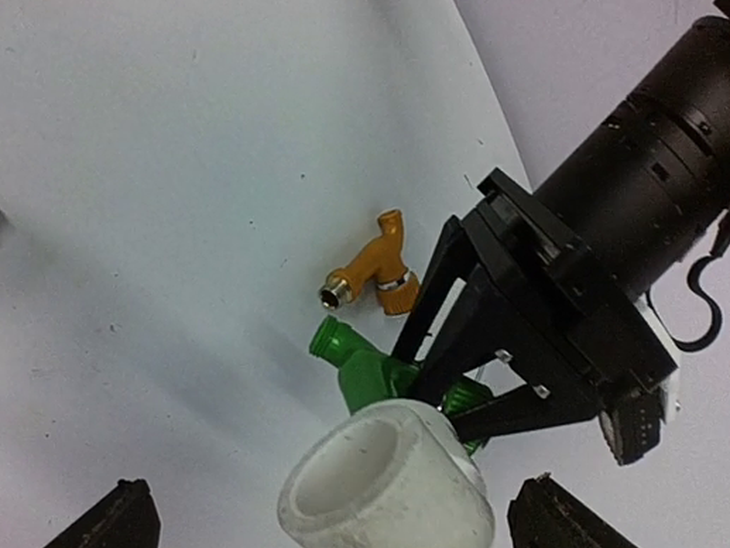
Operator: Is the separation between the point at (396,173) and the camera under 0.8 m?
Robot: yes
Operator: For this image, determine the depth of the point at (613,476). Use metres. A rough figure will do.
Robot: 0.48 m
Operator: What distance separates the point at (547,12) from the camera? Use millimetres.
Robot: 493 mm
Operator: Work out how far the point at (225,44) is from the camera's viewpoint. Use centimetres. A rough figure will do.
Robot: 28 cm
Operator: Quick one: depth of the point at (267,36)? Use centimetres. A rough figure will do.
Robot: 31 cm
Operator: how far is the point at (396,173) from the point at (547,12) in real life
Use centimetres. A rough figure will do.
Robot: 29 cm
